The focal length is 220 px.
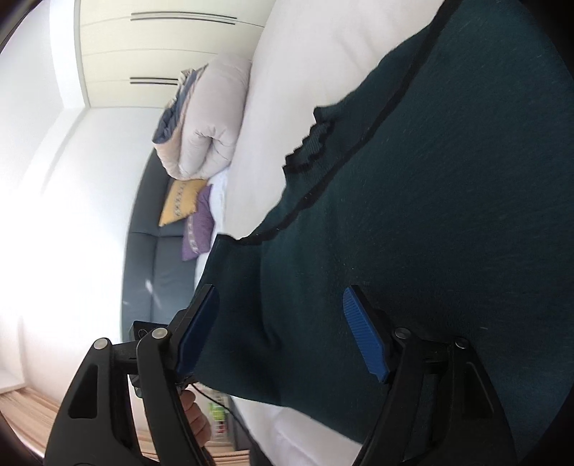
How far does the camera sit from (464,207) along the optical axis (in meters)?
0.079

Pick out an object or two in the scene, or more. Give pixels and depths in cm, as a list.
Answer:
- notched neckline (312, 143): 24.0 cm
- yellow cushion (179, 204): 153.0 cm
- grey sofa (154, 276): 158.3 cm
- rolled duvet (212, 122): 102.6 cm
- purple cushion (199, 229): 140.8 cm
- garment (431, 215): 9.8 cm

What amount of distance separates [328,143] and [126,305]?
6.302 feet

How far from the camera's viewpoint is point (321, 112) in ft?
0.728

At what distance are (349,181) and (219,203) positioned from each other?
1260mm

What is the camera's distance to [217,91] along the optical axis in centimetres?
103.6

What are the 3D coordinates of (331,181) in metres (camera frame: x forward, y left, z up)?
(0.194, -0.047, 0.046)

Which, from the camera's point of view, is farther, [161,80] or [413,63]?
[161,80]

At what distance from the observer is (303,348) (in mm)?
184

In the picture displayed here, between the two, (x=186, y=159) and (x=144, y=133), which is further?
(x=144, y=133)

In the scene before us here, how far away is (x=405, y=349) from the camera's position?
2.52 inches

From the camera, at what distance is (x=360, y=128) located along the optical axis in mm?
167

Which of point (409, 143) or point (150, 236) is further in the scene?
point (150, 236)

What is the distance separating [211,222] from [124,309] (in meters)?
1.083

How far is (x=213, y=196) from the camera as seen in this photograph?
1.398 metres

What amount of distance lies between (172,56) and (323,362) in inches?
107.24

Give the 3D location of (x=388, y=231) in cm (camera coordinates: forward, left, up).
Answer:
(12.5, -6.6, 0.1)

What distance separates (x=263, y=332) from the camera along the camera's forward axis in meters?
0.232
